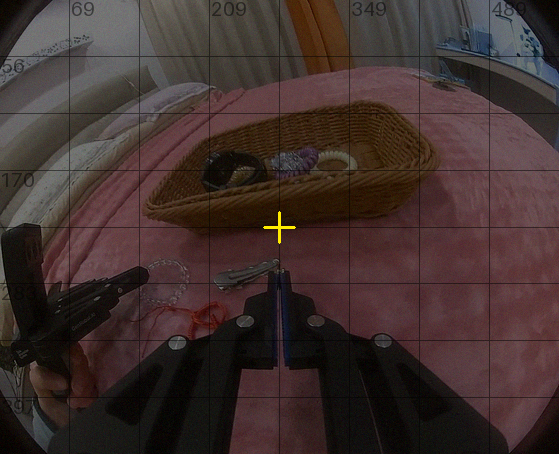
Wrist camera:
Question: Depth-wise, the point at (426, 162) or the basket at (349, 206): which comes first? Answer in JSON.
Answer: {"result": "point at (426, 162)"}

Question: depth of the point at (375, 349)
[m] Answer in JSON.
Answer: {"result_m": 0.061}

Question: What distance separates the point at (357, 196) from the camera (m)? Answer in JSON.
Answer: {"result_m": 0.151}

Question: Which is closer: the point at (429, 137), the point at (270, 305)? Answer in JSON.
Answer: {"result": "point at (270, 305)"}

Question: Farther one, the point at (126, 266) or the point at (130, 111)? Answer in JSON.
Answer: {"result": "point at (130, 111)"}

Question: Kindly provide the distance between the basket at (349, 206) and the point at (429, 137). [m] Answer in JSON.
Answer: {"result_m": 0.228}

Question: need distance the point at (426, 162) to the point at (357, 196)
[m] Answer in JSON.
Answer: {"result_m": 0.060}

